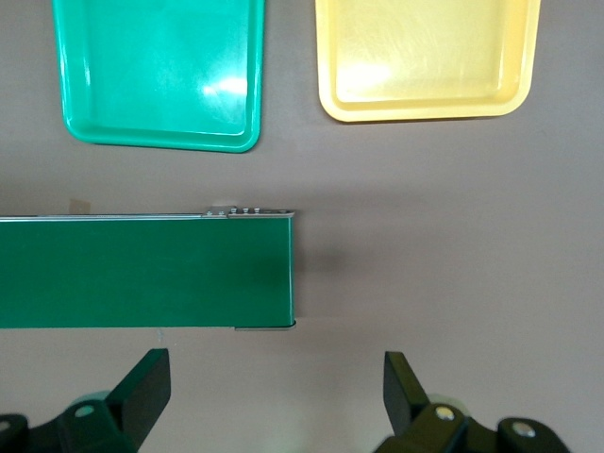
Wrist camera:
how much do i slide the jaws over and up or down so they're lined up on the yellow tray at pixel column 399, row 58
Measure in cm.
Answer:
The end effector points straight at the yellow tray at pixel column 399, row 58 after shifting 14cm right and 24cm up.
Move the end effector until it points at the shallow green plastic tray at pixel column 158, row 73 — how far in each direction, sideways and vertical, in cm?
Answer:
Aligning the claw with the shallow green plastic tray at pixel column 158, row 73 in the gripper's frame takes 18cm left and 23cm up.
How far should the end effector advance along its axis to be level with the yellow tray at pixel column 399, row 58, in cm?
Answer:
Measured along the approach axis, the fingertips are short of the yellow tray at pixel column 399, row 58 by 34cm.
How far must the end effector move forward until its tips are level with the shallow green plastic tray at pixel column 158, row 73, in cm?
Answer:
The gripper's remaining advance to be level with the shallow green plastic tray at pixel column 158, row 73 is 34cm.
